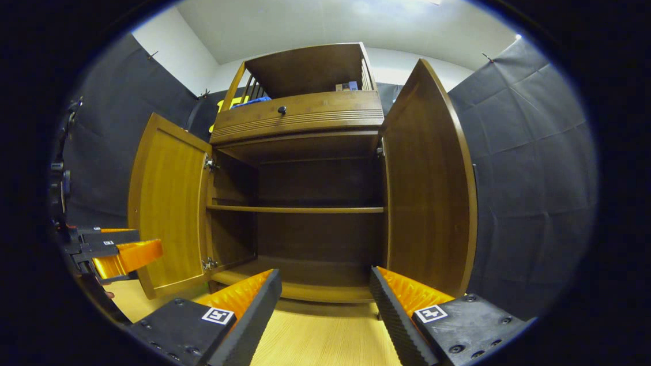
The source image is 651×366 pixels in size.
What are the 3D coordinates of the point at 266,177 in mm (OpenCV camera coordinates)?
(-279, -32, 837)

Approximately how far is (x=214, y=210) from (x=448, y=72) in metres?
2.545

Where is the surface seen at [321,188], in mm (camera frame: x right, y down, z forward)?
(-17, 26, 798)

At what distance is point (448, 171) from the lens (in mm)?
171

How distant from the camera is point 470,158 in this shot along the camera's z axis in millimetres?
141

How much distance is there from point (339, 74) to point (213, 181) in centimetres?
85.3

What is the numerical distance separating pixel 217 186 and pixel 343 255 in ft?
1.984

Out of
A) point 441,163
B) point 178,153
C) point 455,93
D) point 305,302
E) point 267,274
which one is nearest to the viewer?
point 267,274

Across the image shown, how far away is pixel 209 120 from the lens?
1090 millimetres

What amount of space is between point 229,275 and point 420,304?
2.178ft

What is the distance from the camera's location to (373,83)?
517 mm

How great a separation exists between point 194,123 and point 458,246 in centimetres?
155.4

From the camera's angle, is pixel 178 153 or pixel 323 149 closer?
pixel 178 153

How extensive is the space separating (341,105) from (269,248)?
746 mm

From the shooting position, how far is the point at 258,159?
29.16 inches

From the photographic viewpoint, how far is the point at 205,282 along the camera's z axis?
43.1 cm

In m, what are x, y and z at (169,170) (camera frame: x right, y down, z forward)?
(-0.410, -0.042, 0.360)

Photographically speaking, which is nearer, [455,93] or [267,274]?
[267,274]

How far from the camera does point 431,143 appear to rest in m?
0.211

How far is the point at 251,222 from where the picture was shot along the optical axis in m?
0.785

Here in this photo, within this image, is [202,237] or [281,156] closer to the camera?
[202,237]

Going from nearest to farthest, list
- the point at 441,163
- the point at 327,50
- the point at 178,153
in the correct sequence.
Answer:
the point at 441,163
the point at 178,153
the point at 327,50

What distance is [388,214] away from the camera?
396mm
